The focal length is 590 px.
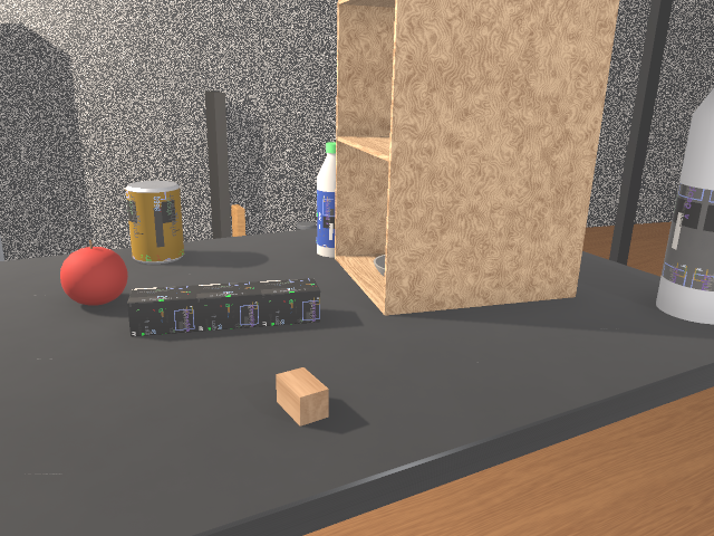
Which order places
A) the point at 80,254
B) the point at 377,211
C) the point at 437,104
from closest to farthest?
the point at 437,104 → the point at 80,254 → the point at 377,211

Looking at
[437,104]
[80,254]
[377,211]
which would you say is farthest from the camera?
[377,211]

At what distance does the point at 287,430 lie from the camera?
461 millimetres

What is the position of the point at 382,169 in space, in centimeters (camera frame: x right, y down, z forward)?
(3.7, -14.6, 86.9)

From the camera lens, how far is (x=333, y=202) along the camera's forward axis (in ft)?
2.872

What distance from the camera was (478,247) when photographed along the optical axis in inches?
27.39

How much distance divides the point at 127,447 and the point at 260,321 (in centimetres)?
23.2

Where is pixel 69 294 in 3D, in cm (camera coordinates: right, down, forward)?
(-32.8, 3.0, 67.0)

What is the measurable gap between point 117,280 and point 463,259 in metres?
0.404

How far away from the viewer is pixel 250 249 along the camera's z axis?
932mm

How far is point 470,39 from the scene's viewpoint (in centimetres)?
61.6

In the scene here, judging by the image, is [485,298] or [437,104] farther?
[485,298]

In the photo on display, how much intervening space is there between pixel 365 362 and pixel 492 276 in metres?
0.226

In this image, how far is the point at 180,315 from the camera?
2.040 feet

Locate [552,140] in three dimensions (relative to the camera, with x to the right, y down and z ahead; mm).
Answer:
(227, -148, 681)

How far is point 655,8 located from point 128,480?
2797 mm

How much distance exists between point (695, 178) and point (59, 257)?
0.852 metres

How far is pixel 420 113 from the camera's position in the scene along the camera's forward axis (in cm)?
62.5

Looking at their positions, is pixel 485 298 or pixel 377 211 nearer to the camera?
pixel 485 298

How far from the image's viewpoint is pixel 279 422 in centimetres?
47.1

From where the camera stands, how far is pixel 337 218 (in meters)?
0.872

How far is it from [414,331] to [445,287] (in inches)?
3.22
